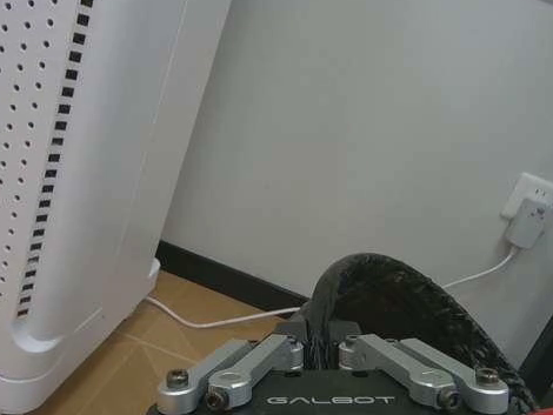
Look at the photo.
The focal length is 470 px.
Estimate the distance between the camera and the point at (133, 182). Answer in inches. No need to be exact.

20 inches.

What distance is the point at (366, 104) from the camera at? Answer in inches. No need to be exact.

It's roughly 32 inches from the lens.

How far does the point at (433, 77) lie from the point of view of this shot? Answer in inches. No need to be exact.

It's 31 inches away.

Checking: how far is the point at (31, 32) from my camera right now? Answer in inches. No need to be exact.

Its depth is about 14 inches.

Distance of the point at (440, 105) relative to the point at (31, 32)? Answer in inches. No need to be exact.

Estimated: 25 inches.

